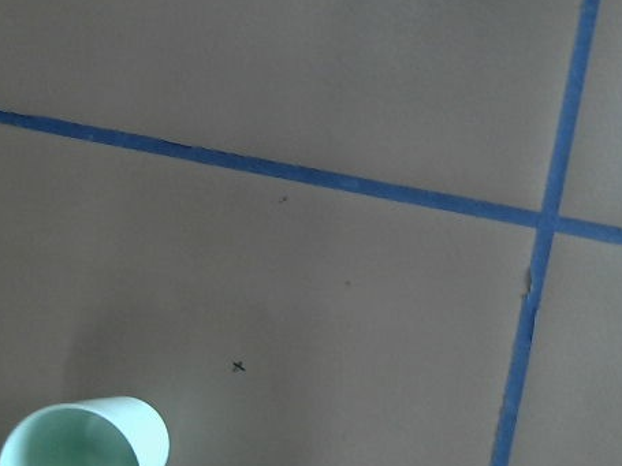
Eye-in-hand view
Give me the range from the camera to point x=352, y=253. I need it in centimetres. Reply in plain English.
Approximately 38.9cm.
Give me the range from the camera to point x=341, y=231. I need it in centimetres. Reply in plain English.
Approximately 39.0cm.
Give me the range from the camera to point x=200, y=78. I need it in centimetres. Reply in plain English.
Approximately 40.2cm.
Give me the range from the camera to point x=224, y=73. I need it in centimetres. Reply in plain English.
Approximately 40.1cm.
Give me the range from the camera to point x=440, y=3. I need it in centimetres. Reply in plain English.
Approximately 39.9cm.
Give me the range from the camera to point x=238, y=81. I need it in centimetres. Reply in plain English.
Approximately 40.1cm.
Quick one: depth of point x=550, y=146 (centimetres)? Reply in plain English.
That's 39.0cm.
